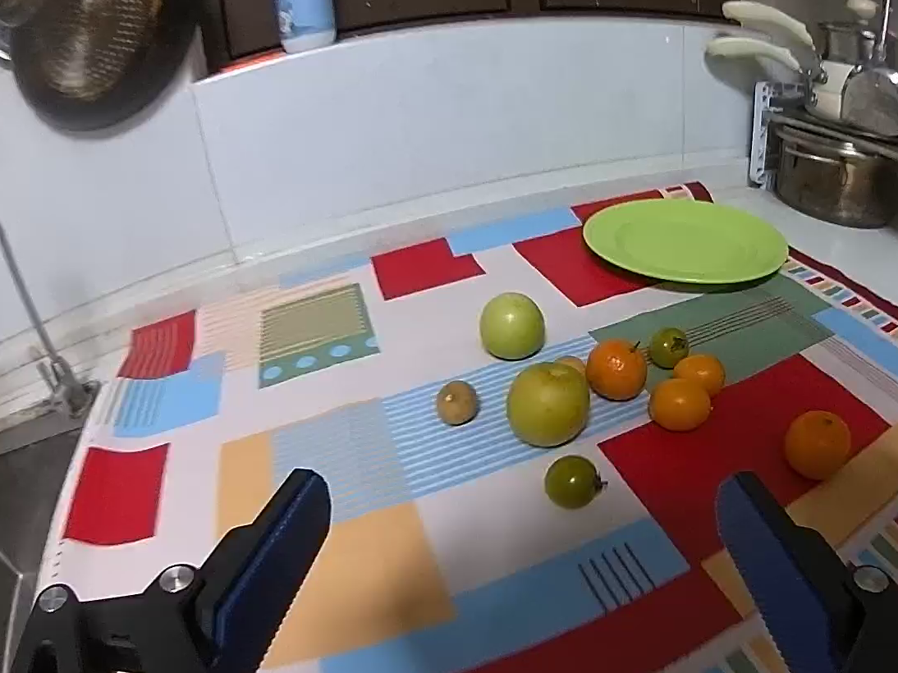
So how far is the orange @ (817,441) from the steel pot @ (826,178)? -> About 46.8 cm.
Can you estimate how wide the big green fruit @ (549,393) actually is? -> About 4.7 cm.
Checking: how far is the big green fruit @ (549,393) from the green plate @ (690,241)? -> About 33.2 cm.
